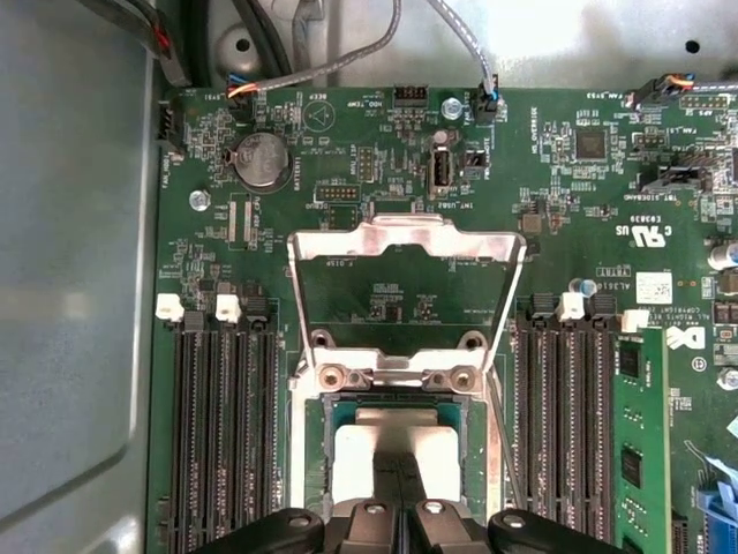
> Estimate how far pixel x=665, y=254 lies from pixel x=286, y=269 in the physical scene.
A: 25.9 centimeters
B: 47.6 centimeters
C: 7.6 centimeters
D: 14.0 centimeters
D
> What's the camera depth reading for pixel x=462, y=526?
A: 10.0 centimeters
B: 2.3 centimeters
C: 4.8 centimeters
A
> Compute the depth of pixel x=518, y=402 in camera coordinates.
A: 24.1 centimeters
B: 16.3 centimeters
B
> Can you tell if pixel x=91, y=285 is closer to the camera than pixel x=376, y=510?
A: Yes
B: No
B
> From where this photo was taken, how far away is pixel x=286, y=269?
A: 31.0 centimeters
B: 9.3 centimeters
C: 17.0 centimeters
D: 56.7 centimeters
C
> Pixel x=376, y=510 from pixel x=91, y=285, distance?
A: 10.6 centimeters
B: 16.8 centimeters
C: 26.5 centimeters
A
